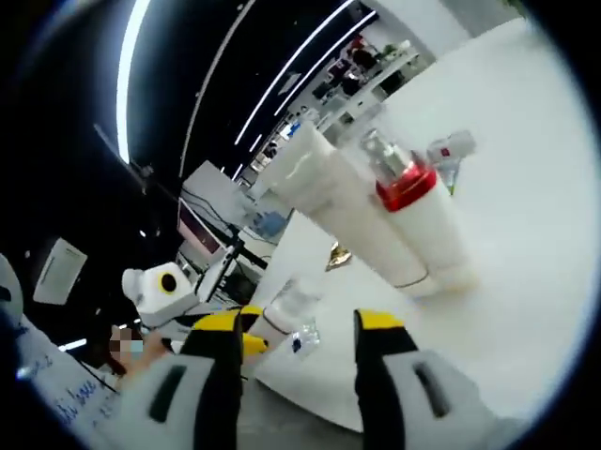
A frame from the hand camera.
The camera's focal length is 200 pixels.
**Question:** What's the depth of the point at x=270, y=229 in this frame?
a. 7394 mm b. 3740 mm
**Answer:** b. 3740 mm

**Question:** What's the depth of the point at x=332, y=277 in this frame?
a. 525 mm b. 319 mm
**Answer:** b. 319 mm

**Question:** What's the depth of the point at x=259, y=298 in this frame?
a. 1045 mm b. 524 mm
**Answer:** b. 524 mm

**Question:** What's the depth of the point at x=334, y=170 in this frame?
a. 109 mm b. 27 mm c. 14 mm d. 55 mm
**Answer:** a. 109 mm

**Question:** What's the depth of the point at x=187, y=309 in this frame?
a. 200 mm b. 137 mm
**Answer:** a. 200 mm

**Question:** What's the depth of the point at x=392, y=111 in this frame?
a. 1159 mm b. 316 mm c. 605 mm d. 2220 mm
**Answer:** c. 605 mm

